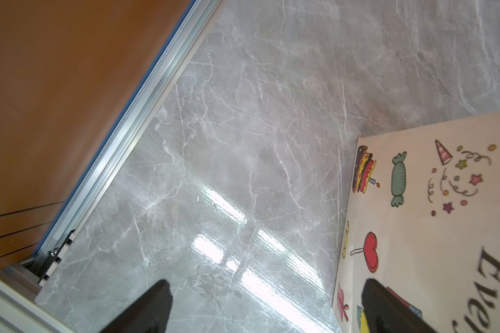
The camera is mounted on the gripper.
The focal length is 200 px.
Q: how far till the fingertips are even with the paper bag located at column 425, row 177
Tell me briefly.
A: About 2.3 inches, forward only.
Q: Horizontal alignment with the paper bag requires moving which way, left or right? Tell me briefly.
A: Going by the photo, right.
Q: In the wrist-mounted camera's frame, is an up or a down shift needed to point at the paper bag? Tell me briefly.
A: Up.
